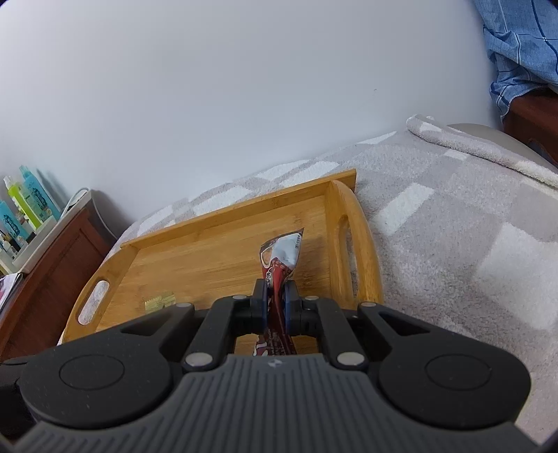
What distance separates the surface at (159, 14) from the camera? 12.8 inches
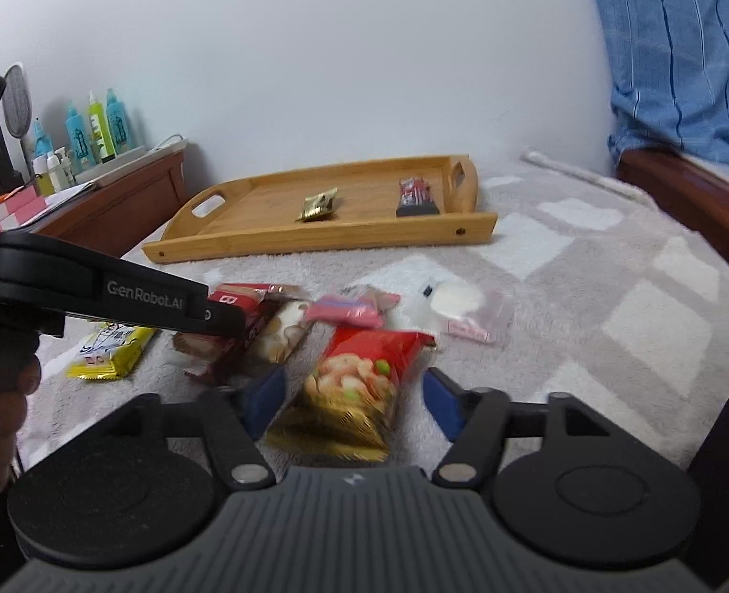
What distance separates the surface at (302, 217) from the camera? 14.4 inches
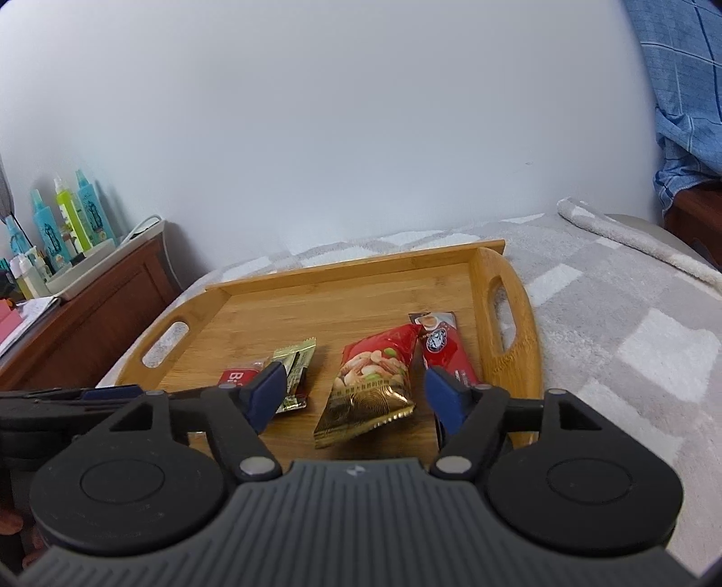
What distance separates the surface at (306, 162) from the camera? 20.9 inches
